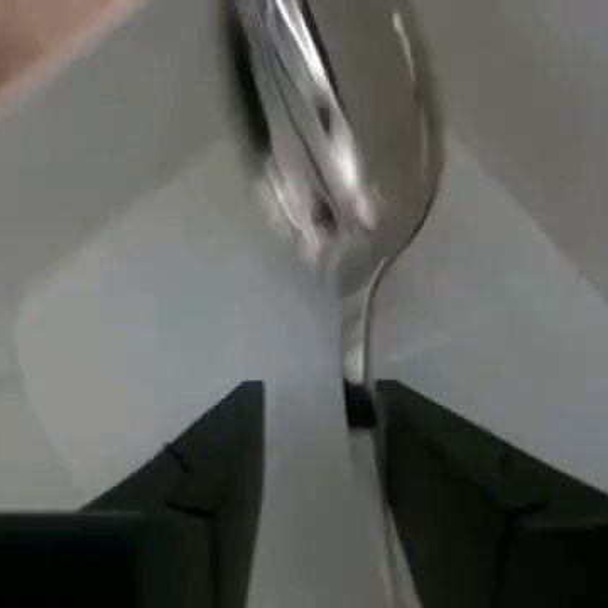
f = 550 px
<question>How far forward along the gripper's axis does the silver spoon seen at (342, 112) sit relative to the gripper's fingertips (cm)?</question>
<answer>2.3 cm</answer>
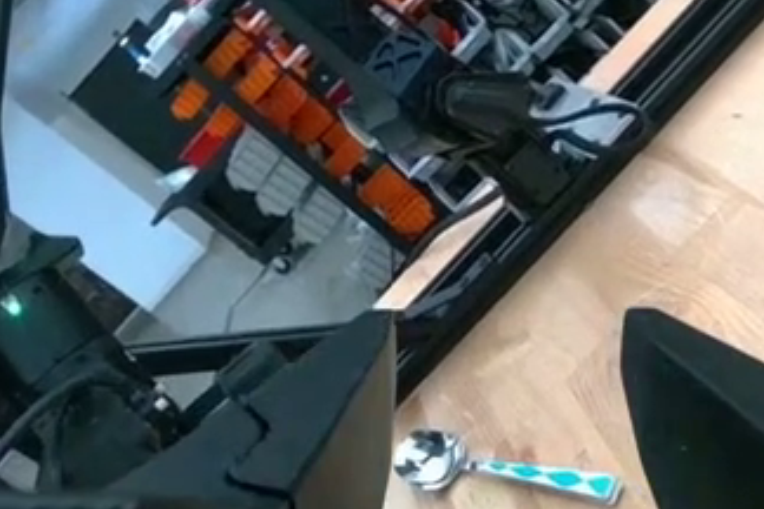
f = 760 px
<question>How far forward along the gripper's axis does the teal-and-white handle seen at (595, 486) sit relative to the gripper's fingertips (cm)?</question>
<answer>18.5 cm</answer>
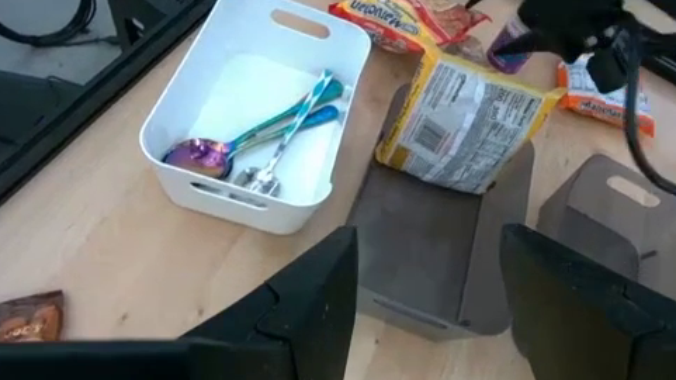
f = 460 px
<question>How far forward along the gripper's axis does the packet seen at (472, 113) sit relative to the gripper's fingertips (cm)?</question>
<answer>27.3 cm</answer>
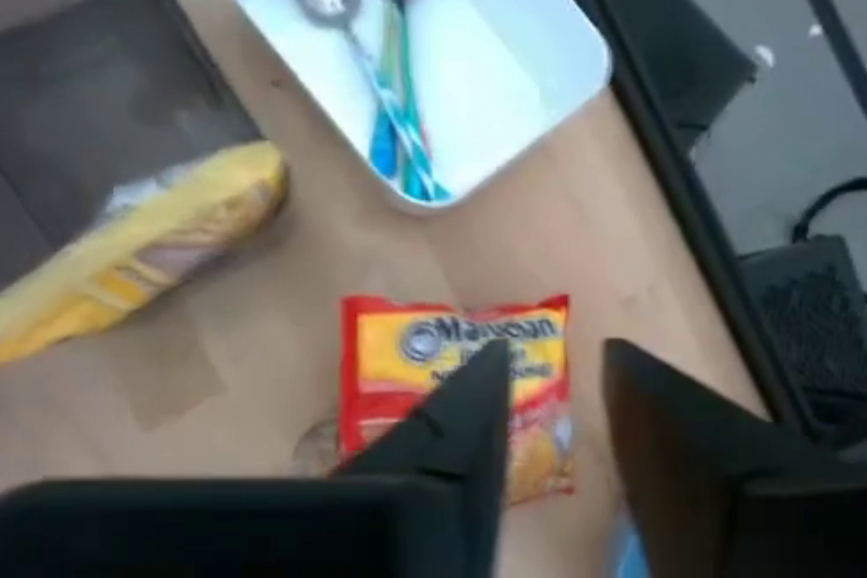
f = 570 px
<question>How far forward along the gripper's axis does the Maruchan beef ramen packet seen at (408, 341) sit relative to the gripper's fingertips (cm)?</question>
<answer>16.0 cm</answer>
